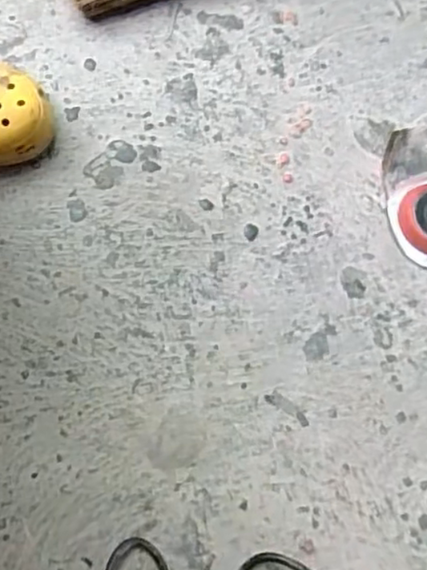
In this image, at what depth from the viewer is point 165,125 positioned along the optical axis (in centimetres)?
61.3

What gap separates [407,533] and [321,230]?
0.26 meters

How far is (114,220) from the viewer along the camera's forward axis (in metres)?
0.58

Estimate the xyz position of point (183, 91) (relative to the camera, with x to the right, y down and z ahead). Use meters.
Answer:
(-0.032, -0.202, 0.626)

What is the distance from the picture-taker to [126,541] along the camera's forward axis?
0.52m

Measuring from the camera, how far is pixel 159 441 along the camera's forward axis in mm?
541

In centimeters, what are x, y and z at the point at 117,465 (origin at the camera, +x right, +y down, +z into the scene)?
(-8.3, 14.7, 53.4)

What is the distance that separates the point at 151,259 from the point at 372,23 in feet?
1.20

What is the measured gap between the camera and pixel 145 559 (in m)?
0.52

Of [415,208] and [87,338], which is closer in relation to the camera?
[87,338]

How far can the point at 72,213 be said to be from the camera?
1.893ft

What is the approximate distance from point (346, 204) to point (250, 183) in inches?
3.73

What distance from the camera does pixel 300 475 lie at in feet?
1.81

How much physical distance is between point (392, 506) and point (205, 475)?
6.10 inches

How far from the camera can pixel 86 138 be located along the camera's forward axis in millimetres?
597

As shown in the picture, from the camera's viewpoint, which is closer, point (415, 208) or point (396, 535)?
point (396, 535)

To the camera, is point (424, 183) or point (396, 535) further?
point (424, 183)

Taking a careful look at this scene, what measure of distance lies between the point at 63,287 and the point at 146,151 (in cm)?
15.7

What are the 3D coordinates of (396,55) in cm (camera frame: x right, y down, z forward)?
(19.5, -24.9, 67.1)

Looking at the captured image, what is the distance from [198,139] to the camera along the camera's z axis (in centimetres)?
61.5

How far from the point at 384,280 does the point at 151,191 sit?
0.770 feet
